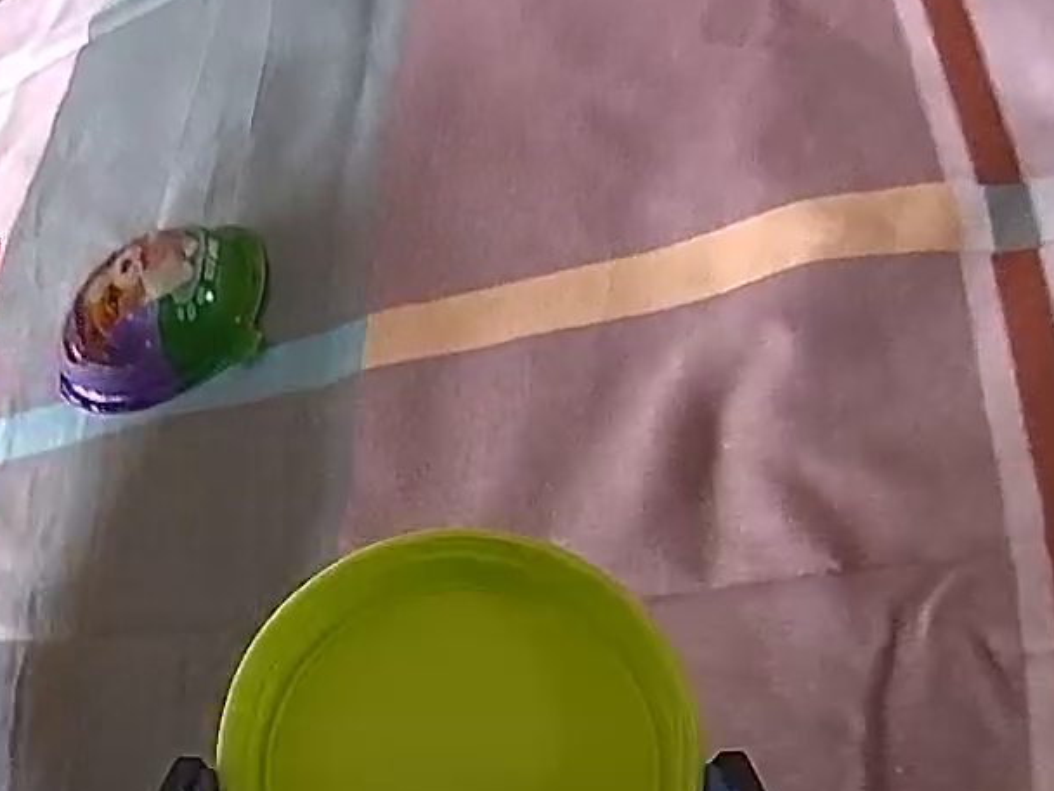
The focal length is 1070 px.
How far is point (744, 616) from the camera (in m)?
0.174
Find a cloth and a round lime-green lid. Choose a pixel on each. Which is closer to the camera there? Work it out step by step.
Cloth: at (846, 115), depth ~ 20.2 cm
Round lime-green lid: at (461, 732), depth ~ 11.6 cm
Comparison: 11.6 < 20.2
Closer to the camera: round lime-green lid
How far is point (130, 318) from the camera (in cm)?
25.6
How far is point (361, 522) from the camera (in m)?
0.220
